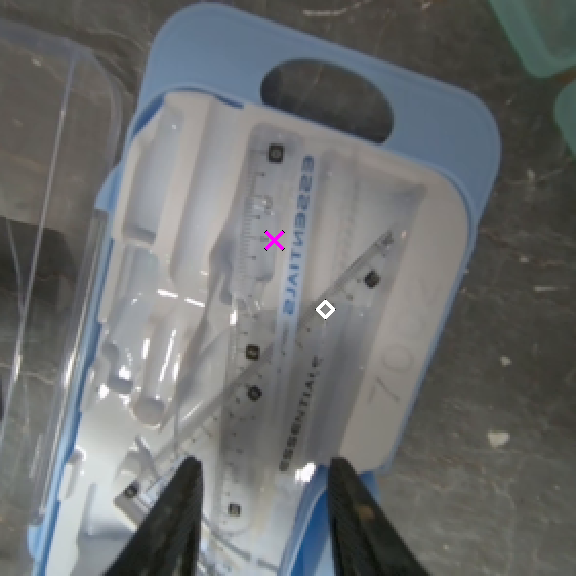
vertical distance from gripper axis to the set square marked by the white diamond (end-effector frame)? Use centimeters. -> up 4.2cm
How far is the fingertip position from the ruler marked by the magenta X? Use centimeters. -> 6.3cm
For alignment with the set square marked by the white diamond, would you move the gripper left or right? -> right
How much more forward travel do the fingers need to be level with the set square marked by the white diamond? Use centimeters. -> 1.7cm
